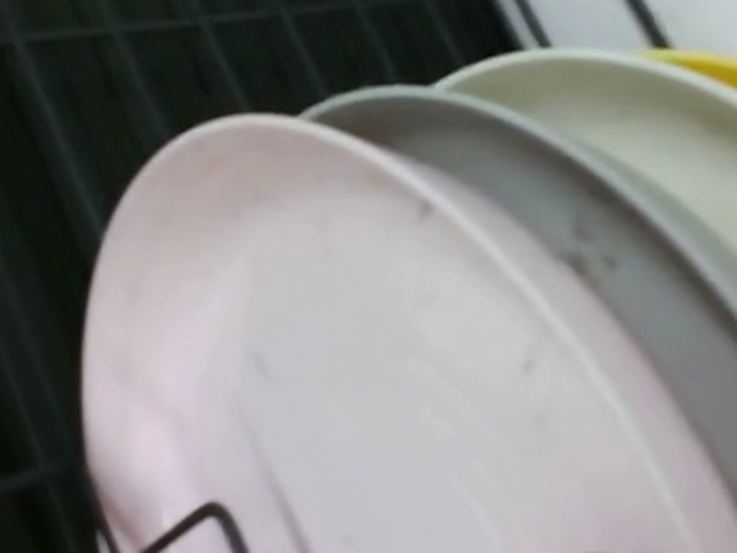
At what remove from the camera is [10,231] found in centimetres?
32.3

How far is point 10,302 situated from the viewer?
31.1cm

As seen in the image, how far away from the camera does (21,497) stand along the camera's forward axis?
0.967 ft

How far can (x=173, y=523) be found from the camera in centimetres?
26.8

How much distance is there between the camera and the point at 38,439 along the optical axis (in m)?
0.30

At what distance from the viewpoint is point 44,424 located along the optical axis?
0.992ft

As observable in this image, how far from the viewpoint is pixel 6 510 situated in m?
0.29
